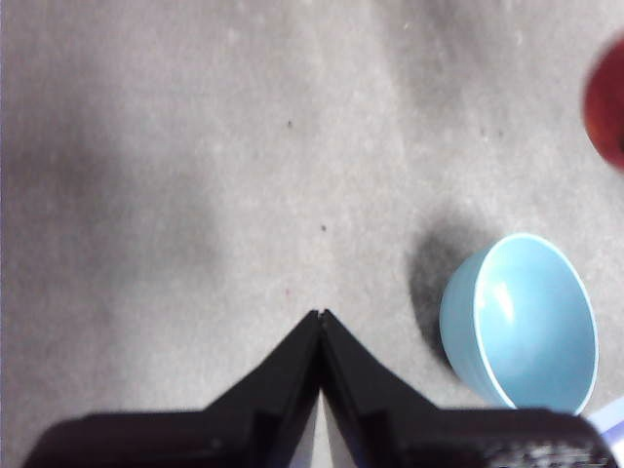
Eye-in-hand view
Prompt: Test item: indicate whether the bowl near (521, 328) is located left or right of the gripper.
Response: right

Prompt: Test item: indicate whether the apple near (608, 102) is located left or right of the gripper.
Response: right

Prompt: distance from camera to the bowl near (521, 328)?
Response: 0.340m

Prompt: if the hand moves 0.27m straight ahead, does it still fall short of the apple near (608, 102)
(Y/N)
Response: N

Prompt: In the camera's picture, would you move the gripper up or down to point at the apple near (608, 102)?
Response: up

